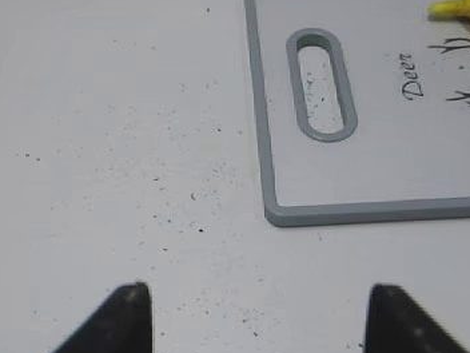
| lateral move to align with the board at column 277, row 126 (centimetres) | 1.5 to the right |
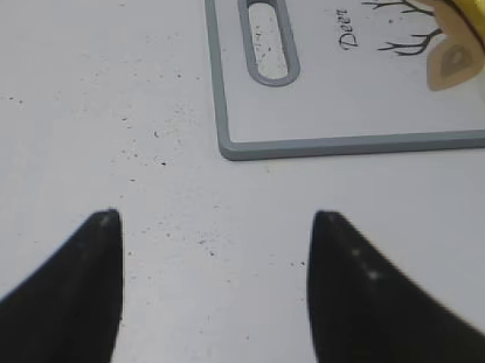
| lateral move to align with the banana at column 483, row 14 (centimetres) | 19.9 to the right |
